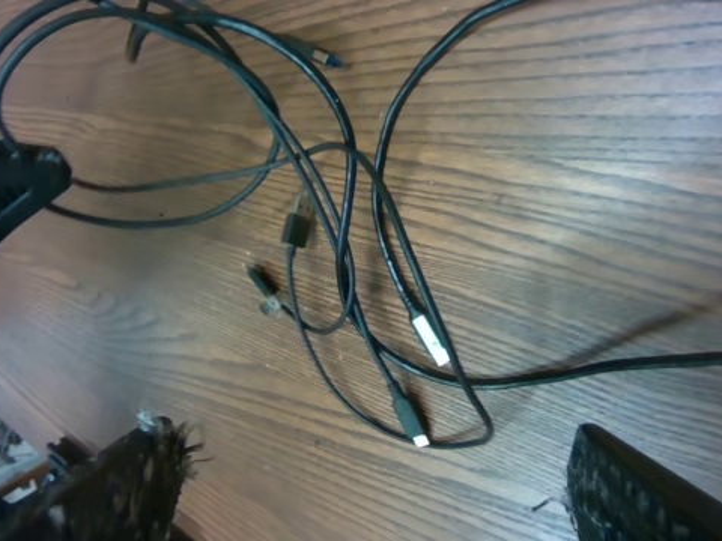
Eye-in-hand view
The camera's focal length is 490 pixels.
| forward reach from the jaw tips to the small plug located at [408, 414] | 14.6 cm |
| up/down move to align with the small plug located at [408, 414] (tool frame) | 11.9 cm down |
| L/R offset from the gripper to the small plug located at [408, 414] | 1.4 cm right |
